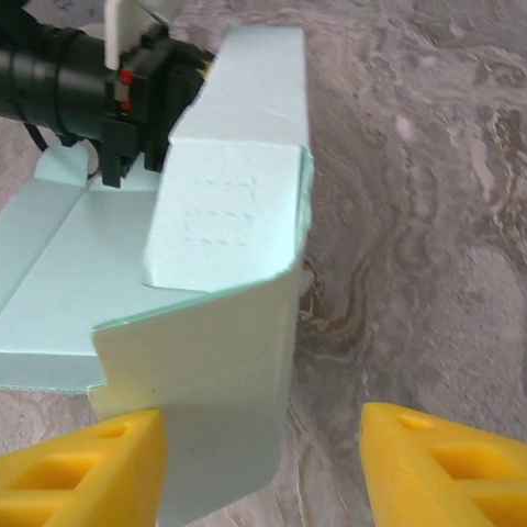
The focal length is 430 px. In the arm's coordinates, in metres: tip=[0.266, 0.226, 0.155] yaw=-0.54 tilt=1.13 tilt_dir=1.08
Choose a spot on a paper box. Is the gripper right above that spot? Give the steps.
Paper box: pixel (234, 220)
Spot straight below the gripper: (291, 525)
Offset right in the picture: about -0.004 m
Offset up in the picture: about 0.043 m
Picture right, in the arm's axes = (cos(yaw), sin(yaw)) = (cos(-0.54), sin(-0.54)) = (0.858, -0.514)
Picture up, in the arm's axes = (-sin(yaw), cos(yaw)) = (0.514, 0.858)
Move = offset right * picture right + offset up * picture up = -0.004 * (0.858, -0.514) + 0.043 * (0.514, 0.858) = (0.019, 0.039) m
Goal = tip + move = (0.266, 0.226) + (0.019, 0.039) = (0.285, 0.265) m
Length of the move = sqrt(0.019^2 + 0.039^2) = 0.043 m
Lined up (within 0.02 m)? 0.043 >= 0.02, so no
